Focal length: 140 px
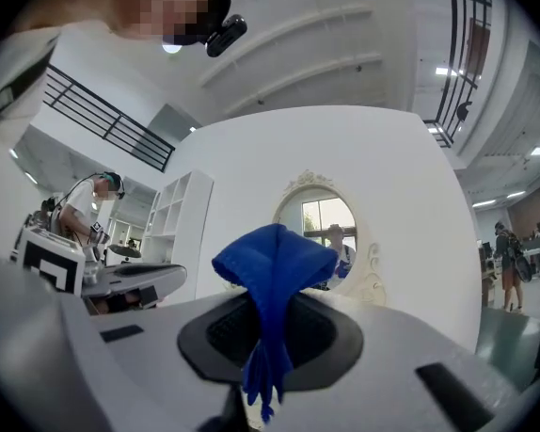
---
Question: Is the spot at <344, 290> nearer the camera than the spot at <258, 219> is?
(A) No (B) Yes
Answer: B

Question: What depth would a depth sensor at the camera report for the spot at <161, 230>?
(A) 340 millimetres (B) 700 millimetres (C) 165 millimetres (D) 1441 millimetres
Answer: D

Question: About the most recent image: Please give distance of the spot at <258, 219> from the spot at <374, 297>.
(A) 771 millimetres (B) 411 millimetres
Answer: A

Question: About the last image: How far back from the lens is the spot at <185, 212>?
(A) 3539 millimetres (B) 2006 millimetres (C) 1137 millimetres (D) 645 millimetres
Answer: C

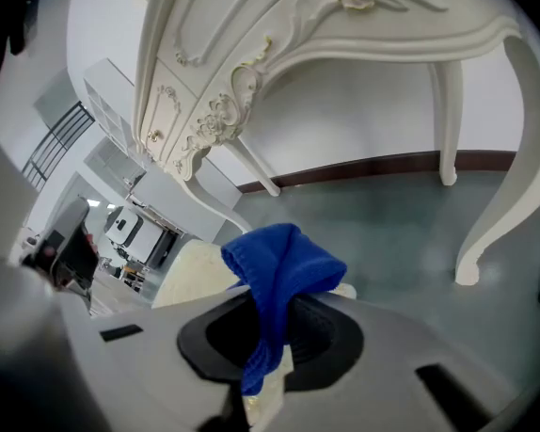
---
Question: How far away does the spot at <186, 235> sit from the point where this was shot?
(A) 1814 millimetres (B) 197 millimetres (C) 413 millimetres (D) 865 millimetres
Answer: A

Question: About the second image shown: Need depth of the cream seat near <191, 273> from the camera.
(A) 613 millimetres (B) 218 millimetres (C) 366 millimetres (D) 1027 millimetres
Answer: B

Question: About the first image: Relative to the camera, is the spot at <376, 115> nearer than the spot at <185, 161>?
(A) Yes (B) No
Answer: A

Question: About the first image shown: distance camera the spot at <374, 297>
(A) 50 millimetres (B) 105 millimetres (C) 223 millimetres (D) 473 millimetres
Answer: D

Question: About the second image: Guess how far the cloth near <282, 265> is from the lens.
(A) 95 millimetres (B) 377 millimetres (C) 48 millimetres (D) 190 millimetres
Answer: A

